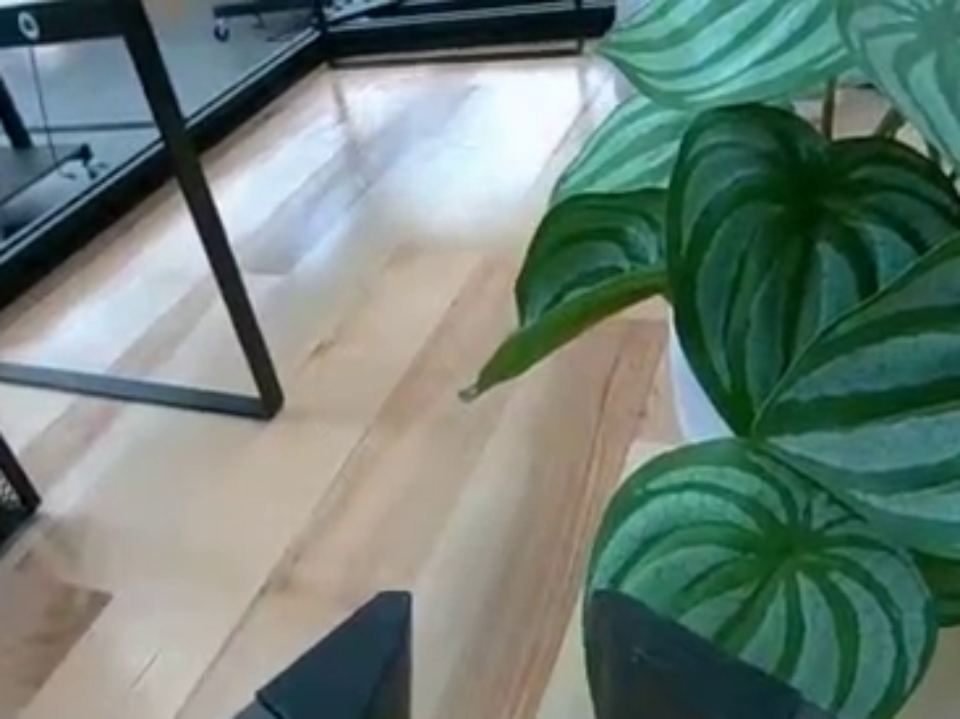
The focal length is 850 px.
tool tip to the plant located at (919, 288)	3.5 in
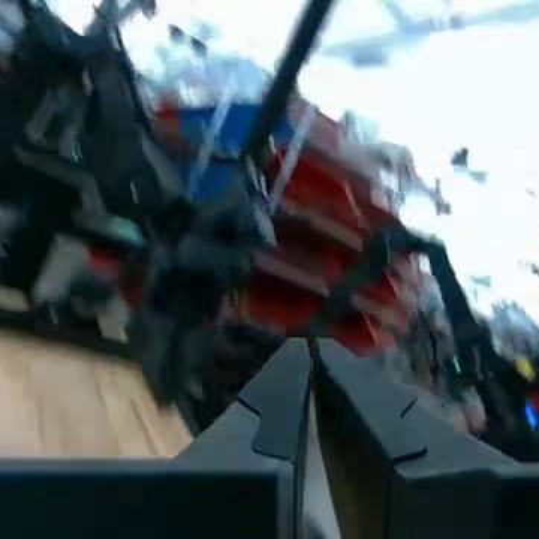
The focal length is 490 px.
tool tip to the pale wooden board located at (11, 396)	17.1 in
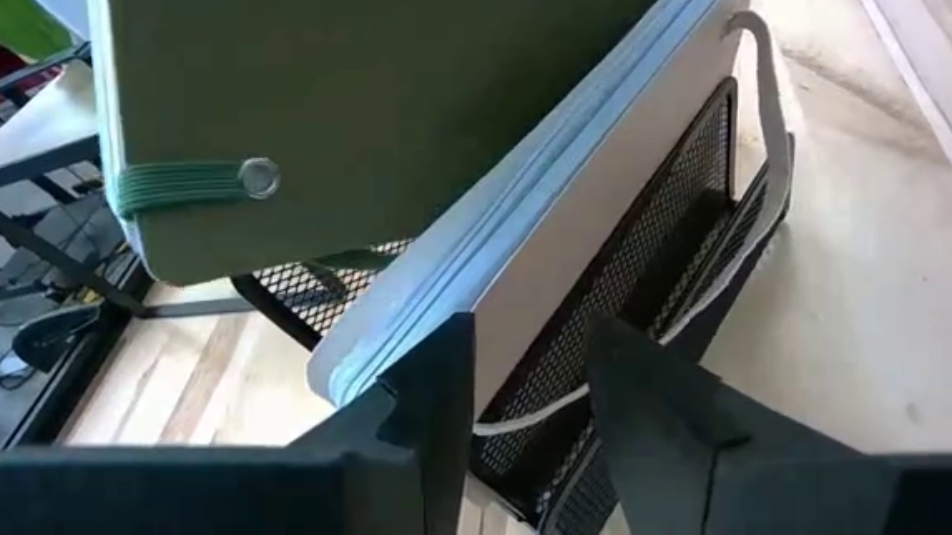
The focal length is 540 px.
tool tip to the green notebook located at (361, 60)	2.7 in
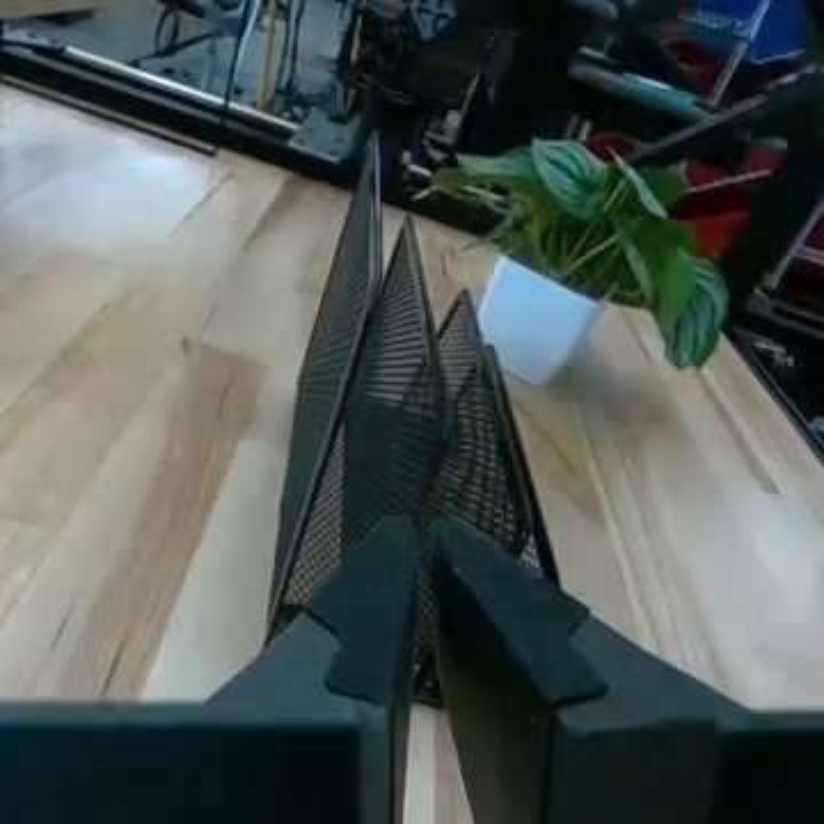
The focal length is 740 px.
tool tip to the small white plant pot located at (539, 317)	15.5 in
